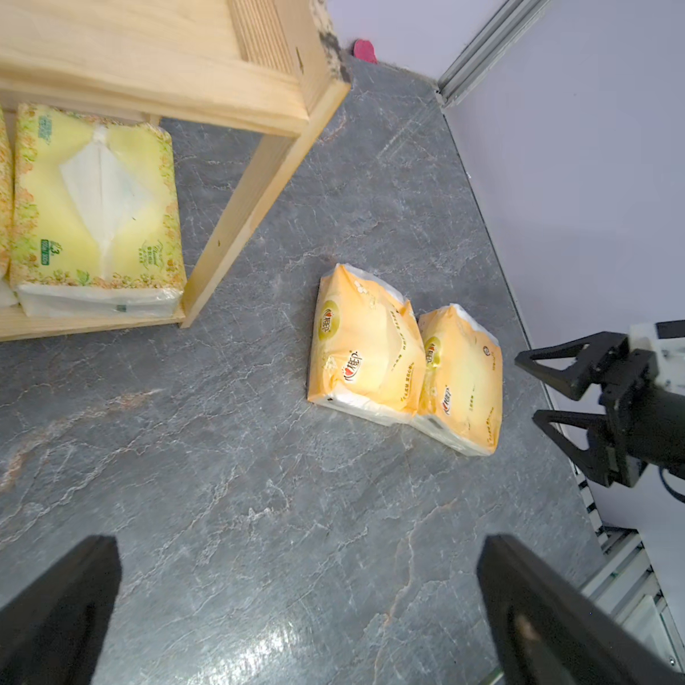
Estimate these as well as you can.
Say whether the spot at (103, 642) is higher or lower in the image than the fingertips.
Lower.

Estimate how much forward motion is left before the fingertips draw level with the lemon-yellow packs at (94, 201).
186 mm.

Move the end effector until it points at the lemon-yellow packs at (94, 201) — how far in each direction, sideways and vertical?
Left 122 mm / up 51 mm.

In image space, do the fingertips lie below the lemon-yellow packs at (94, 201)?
Yes.

